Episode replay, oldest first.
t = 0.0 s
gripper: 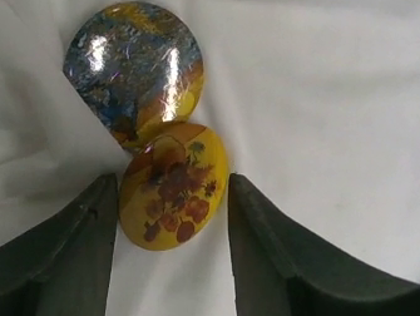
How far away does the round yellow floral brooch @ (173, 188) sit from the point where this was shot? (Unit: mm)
~153 mm
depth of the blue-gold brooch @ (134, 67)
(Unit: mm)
~143 mm
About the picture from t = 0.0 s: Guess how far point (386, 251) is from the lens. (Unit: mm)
~209 mm
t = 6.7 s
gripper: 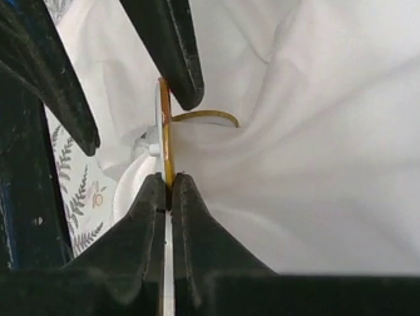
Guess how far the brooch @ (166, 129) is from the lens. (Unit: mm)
~158 mm
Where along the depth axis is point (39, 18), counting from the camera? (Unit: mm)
~126 mm
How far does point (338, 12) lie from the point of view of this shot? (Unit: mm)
~237 mm
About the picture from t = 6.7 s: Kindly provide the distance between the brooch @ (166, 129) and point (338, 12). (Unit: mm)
~125 mm
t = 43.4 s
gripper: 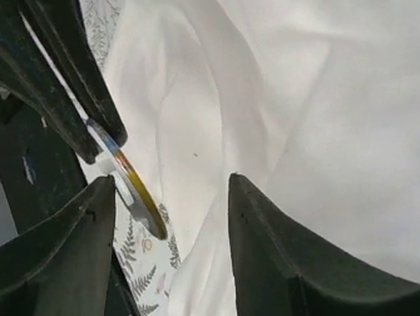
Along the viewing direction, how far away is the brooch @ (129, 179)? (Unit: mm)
~133 mm
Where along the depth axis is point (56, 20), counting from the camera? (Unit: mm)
~129 mm
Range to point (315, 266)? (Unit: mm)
~83 mm
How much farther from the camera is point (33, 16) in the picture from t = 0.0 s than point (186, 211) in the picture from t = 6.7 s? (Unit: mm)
27 mm
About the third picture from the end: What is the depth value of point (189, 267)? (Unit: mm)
~180 mm
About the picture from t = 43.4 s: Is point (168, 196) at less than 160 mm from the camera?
no
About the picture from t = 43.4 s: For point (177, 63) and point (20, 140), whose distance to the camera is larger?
point (20, 140)
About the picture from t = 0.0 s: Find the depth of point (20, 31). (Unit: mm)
~137 mm
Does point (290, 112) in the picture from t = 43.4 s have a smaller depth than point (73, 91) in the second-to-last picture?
no
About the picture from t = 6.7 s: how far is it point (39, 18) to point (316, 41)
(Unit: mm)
~149 mm
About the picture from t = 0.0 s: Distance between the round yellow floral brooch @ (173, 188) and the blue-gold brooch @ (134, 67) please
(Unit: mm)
~39 mm
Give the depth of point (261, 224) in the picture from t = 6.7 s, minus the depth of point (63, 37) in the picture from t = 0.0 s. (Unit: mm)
113 mm
